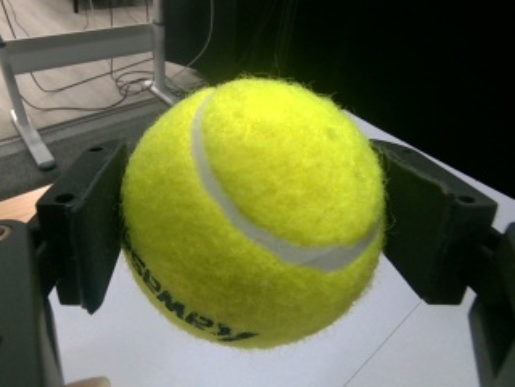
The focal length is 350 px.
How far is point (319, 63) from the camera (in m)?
1.517
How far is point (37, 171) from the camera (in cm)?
147.7
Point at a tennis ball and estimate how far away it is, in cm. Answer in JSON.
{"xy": [253, 195], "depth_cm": 7.1}
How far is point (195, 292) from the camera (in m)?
0.077
